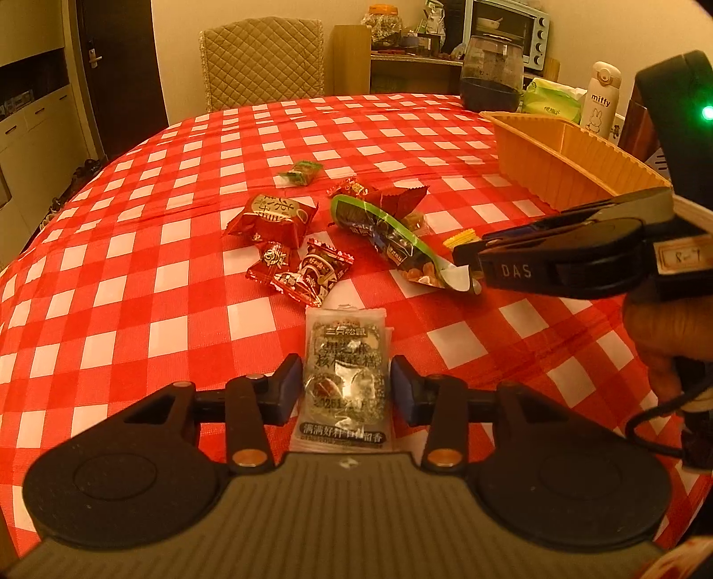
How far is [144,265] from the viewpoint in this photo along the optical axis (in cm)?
22.8

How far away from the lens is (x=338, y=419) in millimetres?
127

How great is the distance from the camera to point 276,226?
230 mm

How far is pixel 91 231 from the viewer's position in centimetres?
25.3

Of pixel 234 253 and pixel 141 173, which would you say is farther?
pixel 141 173

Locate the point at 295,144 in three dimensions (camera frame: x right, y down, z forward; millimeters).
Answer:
(-66, -173, 394)

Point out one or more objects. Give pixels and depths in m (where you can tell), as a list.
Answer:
- white bottle [600, 100]: 0.411 m
- tray [557, 152]
- silver snack packet [346, 379]: 0.139 m
- green-edged pack [388, 236]: 0.217 m

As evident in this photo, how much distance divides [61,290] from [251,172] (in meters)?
0.23

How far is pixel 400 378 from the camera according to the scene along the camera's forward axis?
118mm

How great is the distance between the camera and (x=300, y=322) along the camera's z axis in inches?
7.63

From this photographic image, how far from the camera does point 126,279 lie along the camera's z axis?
217 mm

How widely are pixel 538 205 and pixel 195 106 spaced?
1.34 metres

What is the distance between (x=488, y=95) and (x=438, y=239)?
45.1 centimetres

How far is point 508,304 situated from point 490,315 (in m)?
0.02

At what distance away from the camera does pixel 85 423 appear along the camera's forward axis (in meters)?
0.13

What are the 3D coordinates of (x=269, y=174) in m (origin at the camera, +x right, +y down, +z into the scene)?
(-0.080, -0.111, 0.328)

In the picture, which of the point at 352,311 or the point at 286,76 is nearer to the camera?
the point at 352,311

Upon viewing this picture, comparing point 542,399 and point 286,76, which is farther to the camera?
point 286,76
